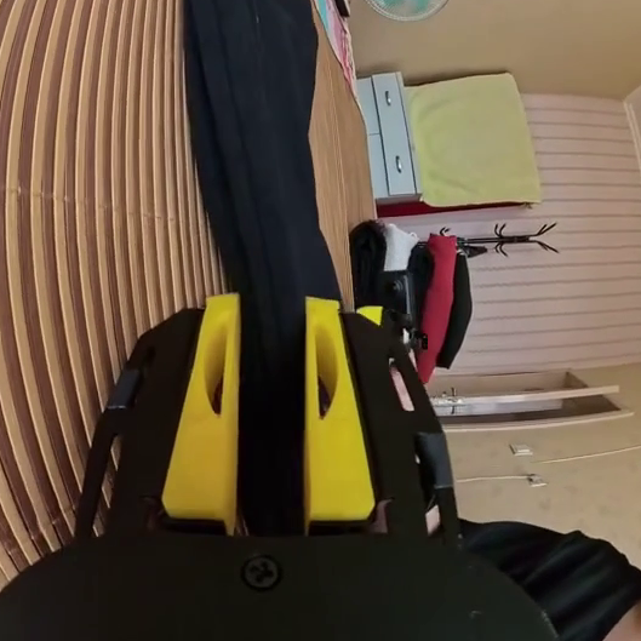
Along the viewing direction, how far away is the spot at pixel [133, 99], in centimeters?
12.4 cm.

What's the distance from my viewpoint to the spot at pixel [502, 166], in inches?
85.7 in.

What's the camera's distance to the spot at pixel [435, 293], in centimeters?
79.8 cm.

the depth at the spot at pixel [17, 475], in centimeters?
7.1 cm.

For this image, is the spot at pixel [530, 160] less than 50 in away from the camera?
No.

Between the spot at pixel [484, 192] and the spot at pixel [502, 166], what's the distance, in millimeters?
246 mm.

